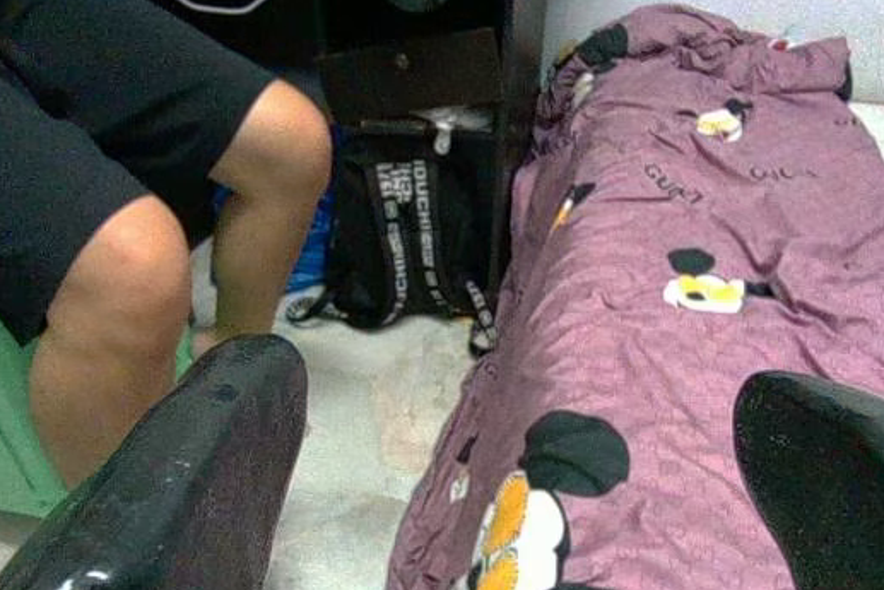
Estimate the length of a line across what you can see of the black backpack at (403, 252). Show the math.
Physical size ≈ 34.9 cm
Opposite edges: (392, 322), (421, 140)
Apparent size = sqrt((421 - 392)^2 + (322 - 140)^2) = 184 px
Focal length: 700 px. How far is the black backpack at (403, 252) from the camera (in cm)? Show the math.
Distance from the camera = focal length * physical size / apparent size = 700 * 34.9 / 184 = 132.8 cm
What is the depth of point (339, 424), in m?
1.17
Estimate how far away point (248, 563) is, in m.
0.08
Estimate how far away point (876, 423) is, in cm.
7.4
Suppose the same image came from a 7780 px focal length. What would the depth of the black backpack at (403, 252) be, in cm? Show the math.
Distance from the camera = focal length * physical size / apparent size = 7780 * 34.9 / 184 = 1475.7 cm
